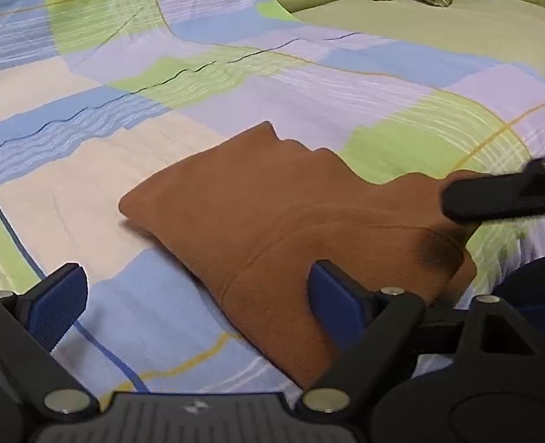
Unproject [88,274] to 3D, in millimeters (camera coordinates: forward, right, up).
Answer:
(196, -87, -27)

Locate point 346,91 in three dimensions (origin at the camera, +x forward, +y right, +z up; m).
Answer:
(0.359, 0.065, 0.108)

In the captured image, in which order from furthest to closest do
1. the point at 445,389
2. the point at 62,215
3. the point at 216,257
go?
the point at 62,215, the point at 216,257, the point at 445,389

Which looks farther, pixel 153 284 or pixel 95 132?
pixel 95 132

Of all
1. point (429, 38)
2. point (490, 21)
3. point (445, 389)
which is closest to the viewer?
point (445, 389)

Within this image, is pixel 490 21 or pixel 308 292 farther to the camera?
pixel 490 21

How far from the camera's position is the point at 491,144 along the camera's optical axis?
29.1cm

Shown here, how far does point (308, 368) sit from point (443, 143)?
0.678 feet

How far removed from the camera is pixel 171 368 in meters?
0.150

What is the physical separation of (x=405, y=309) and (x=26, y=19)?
1.884 feet

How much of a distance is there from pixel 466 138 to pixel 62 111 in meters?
0.352

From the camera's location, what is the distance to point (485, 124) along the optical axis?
0.307 metres

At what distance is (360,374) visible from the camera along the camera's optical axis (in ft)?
0.236

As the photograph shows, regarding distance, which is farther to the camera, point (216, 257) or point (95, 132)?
point (95, 132)

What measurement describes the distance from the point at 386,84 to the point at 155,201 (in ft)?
0.824

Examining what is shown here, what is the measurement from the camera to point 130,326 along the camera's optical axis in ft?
0.547

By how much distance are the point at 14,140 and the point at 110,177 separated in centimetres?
13.8

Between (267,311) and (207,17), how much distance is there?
584 mm

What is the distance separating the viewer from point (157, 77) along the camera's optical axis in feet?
1.383

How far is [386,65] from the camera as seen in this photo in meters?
0.408

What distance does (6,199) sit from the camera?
25.4 centimetres

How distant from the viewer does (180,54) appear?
0.489 meters

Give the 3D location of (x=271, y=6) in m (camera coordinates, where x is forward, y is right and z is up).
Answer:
(0.662, 0.007, 0.352)
